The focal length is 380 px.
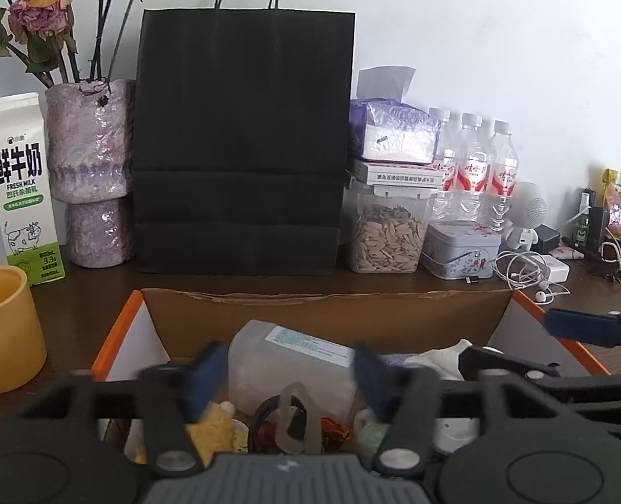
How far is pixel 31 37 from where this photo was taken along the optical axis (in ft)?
1.02

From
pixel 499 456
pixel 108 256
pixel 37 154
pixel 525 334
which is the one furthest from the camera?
pixel 108 256

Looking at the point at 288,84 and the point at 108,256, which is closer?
the point at 288,84

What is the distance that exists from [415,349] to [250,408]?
0.16 m

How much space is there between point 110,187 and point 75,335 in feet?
0.61

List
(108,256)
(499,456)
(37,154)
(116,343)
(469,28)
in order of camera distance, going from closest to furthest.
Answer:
1. (499,456)
2. (116,343)
3. (37,154)
4. (108,256)
5. (469,28)

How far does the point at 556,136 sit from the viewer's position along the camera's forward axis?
59.7 cm

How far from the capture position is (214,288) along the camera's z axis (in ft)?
1.43

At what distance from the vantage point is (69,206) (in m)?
0.42

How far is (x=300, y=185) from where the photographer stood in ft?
1.46

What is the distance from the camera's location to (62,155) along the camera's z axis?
37.1 cm

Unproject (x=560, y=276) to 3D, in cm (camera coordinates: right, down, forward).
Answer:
(39.5, 3.7, 50.8)

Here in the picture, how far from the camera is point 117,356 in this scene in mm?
203

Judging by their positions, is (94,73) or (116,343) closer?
(116,343)

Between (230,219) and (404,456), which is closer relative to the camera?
(404,456)

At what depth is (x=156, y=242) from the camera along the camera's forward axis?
446mm

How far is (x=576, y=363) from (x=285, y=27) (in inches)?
17.21

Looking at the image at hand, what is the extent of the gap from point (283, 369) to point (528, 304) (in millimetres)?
221

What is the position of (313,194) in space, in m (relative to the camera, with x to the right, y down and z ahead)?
(0.003, -0.068, 0.450)

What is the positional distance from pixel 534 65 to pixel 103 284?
0.76 metres

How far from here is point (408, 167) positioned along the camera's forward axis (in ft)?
1.40

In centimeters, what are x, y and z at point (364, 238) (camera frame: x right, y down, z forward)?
(6.8, -1.7, 47.8)

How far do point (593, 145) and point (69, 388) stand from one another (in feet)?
2.91
